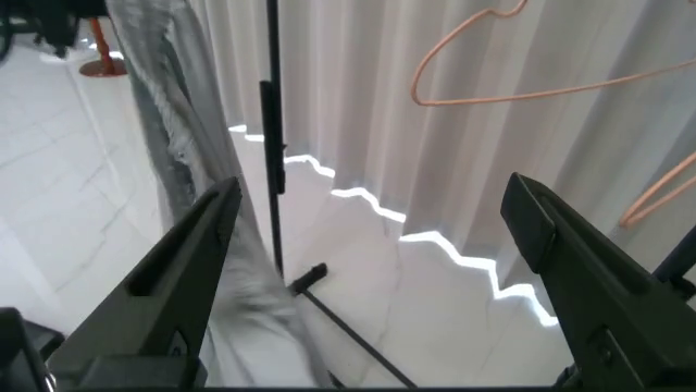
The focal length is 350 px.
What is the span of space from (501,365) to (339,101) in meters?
1.12

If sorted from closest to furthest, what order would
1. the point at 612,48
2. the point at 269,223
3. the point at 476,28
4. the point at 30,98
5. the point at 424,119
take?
the point at 612,48 < the point at 476,28 < the point at 424,119 < the point at 269,223 < the point at 30,98

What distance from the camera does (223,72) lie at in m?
1.97

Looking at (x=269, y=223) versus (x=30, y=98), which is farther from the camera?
(x=30, y=98)

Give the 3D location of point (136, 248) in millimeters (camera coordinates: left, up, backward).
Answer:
(822, -200, -1375)

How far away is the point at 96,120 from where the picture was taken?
2.17m

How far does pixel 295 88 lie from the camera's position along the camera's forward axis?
1.67m

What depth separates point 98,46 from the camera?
9.276ft

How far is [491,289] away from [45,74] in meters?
3.48

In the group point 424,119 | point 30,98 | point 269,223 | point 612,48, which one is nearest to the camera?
point 612,48

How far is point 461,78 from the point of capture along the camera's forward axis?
111.6 centimetres

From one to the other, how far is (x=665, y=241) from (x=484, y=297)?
1.818 ft

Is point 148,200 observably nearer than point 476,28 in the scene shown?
No

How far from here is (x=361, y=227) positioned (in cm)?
155.2

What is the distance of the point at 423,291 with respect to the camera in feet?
4.26

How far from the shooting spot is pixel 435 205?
1.41m

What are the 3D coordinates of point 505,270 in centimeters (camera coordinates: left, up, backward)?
(-57.2, -26.2, -127.1)

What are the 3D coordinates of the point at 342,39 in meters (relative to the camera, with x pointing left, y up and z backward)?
(0.017, 0.601, -1.342)

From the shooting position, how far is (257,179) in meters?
1.78

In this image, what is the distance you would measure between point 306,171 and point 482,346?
1128mm

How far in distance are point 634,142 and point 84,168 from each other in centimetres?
225.8

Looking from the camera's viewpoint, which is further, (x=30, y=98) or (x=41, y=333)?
(x=30, y=98)

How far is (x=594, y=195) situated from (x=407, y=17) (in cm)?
78.4
